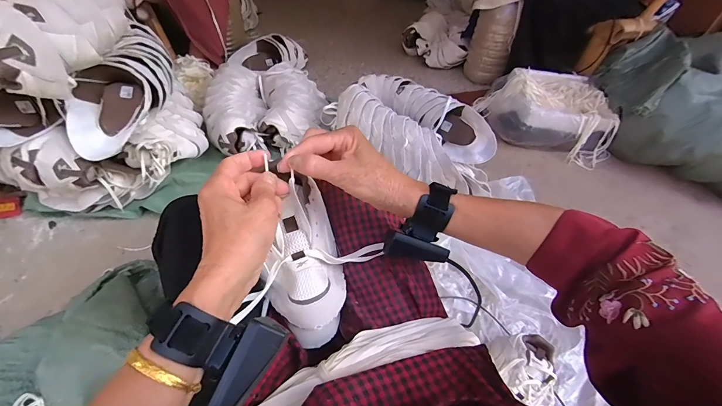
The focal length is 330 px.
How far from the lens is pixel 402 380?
12.07 inches

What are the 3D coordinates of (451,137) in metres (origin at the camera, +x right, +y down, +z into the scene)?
(0.263, -0.190, 0.946)

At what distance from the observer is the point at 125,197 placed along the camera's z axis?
870 mm

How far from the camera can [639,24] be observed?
4.217 ft

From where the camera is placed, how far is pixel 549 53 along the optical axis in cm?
135.2

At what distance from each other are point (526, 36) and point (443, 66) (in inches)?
13.65

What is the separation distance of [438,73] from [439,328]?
1.378 metres

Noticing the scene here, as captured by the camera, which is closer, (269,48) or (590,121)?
(590,121)

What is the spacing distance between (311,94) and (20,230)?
86.1 cm

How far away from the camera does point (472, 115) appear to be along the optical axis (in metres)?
0.892

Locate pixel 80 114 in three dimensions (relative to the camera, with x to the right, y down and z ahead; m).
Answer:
(-0.600, -0.189, 0.697)

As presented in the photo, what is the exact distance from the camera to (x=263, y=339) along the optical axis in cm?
25.1

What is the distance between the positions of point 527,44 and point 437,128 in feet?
2.595

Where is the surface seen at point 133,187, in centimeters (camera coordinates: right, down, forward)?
(-58.5, -4.0, 83.9)

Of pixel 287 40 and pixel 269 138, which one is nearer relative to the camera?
pixel 269 138

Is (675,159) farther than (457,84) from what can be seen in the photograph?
No

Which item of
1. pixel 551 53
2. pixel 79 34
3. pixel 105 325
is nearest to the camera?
pixel 105 325

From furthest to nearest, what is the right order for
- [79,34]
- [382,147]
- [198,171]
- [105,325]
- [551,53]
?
[551,53] → [198,171] → [382,147] → [79,34] → [105,325]

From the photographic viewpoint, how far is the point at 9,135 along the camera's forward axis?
2.067 ft

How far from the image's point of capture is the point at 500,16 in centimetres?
126.5

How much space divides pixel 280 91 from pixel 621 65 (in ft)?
4.468

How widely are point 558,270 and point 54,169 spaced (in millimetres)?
903

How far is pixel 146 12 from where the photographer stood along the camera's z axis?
1.094 m
